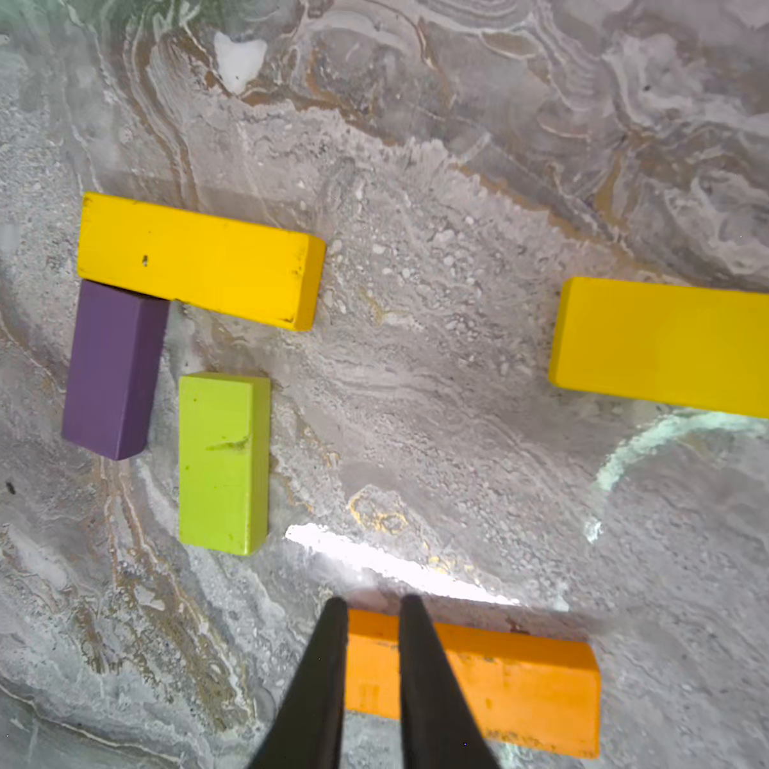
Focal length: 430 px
Prompt: Okay, and how long is the lime green block at (224,404)? Reply in plain English.
Response: Approximately 0.06 m.

Prompt: To pick up the lime green block at (224,404), how wide is it across? Reply in plain English.
Response: It's about 0.03 m across.

Prompt: How far is the lime green block at (224,404) located from the yellow block at (237,268)? Reply in plain English.
Response: About 0.04 m, straight-line.

Prompt: How wide should I open the fingers to get around the purple block at (122,318)? Reply in plain English.
Response: My estimate is 0.03 m.

Prompt: How long is the purple block at (122,318) from one end to the other? Reply in plain English.
Response: It's 0.06 m long.

